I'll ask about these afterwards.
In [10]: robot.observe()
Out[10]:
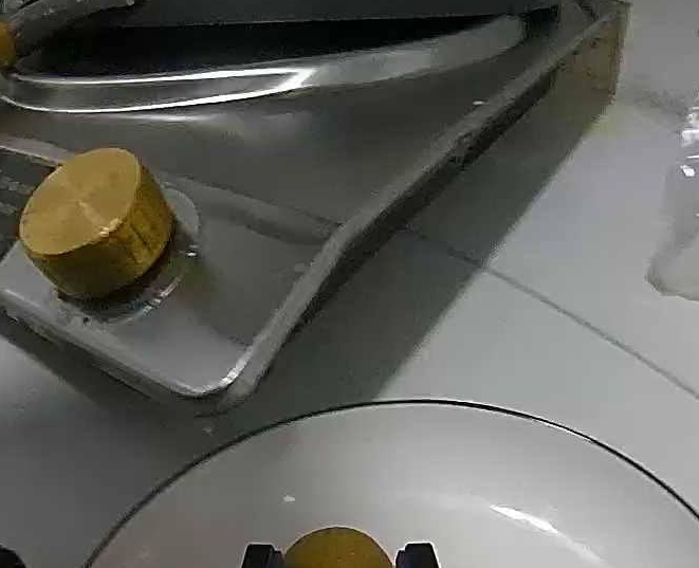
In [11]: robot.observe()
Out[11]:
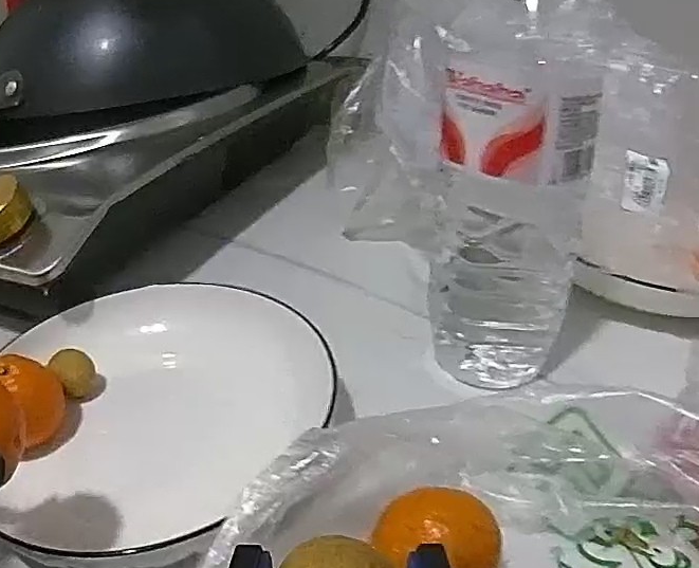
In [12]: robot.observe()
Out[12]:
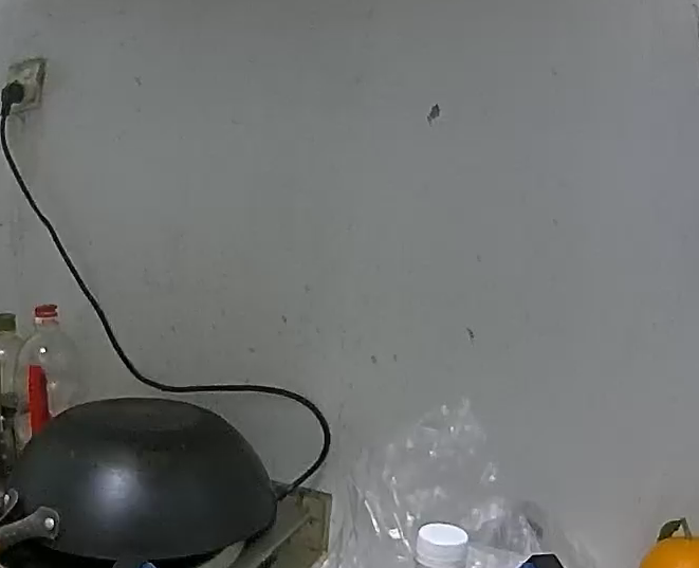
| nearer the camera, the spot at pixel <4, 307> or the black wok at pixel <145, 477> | The black wok at pixel <145, 477>. |
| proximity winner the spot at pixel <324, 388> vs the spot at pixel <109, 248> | The spot at pixel <324, 388>. |
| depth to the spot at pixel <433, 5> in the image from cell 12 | 697mm. |
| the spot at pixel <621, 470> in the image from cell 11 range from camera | 239mm. |
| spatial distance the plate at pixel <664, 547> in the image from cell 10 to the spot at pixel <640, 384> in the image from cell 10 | 93mm. |
